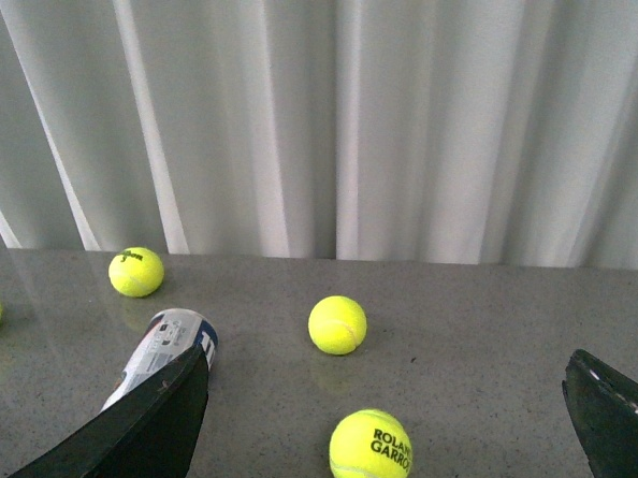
[request] If the yellow ball near (371, 451) were nudged slightly to the left in the image, would the gap between it and the can near (175, 330) in the photo shrink?
[reply] Yes
[request] To move the view from the can near (175, 330) over to the yellow ball near (371, 451), should the frame pan left or right?
[reply] Right
